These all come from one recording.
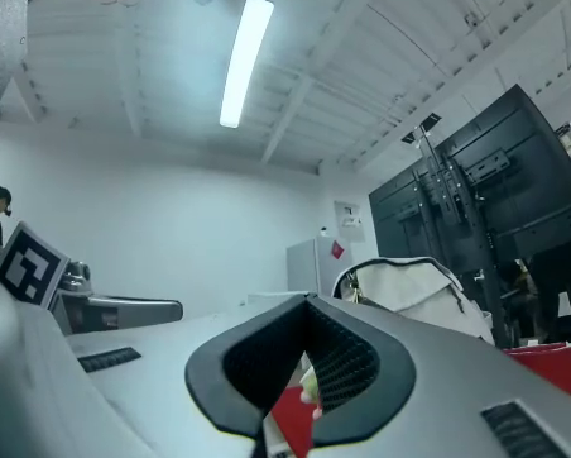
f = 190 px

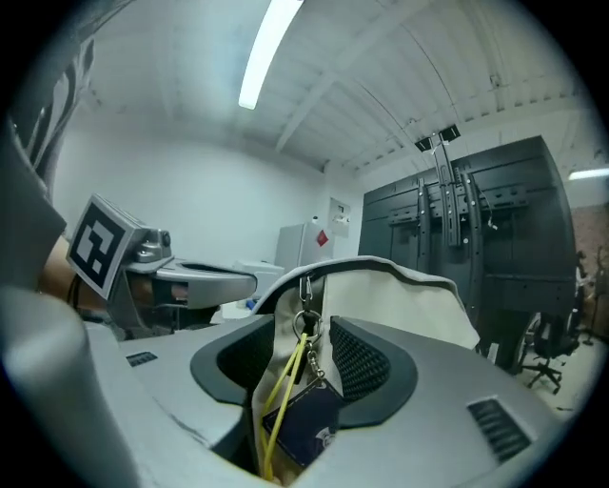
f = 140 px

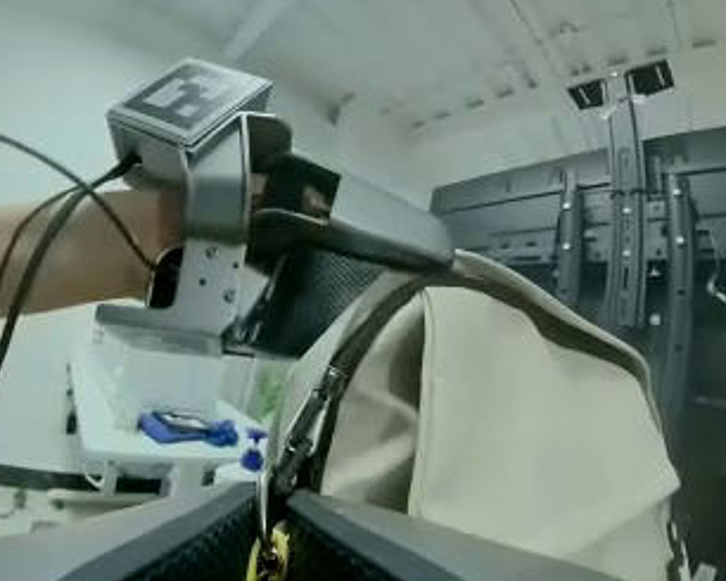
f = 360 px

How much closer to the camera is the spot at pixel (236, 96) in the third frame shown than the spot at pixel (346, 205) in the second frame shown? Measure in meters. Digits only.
2.47
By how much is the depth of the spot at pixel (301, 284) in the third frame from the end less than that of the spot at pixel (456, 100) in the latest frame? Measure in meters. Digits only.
0.53
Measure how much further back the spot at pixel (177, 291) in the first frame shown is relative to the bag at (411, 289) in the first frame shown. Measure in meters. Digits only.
1.54
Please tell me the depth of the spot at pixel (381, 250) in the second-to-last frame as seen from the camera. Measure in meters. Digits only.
0.87
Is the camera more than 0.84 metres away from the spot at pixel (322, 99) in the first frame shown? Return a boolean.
True
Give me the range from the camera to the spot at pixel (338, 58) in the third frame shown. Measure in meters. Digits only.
2.31
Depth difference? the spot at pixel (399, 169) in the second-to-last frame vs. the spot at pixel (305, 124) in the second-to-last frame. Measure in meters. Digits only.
0.57
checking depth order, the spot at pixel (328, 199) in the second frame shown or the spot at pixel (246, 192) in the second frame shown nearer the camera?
spot at pixel (246, 192) in the second frame shown
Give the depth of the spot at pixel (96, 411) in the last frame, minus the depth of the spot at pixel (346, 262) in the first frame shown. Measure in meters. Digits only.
-1.31
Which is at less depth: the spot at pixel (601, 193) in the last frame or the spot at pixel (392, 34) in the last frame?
spot at pixel (601, 193) in the last frame
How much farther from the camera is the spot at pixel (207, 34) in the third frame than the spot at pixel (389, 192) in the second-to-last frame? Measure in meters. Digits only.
1.03
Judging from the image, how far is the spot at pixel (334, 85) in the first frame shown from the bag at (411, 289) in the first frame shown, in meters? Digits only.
2.20
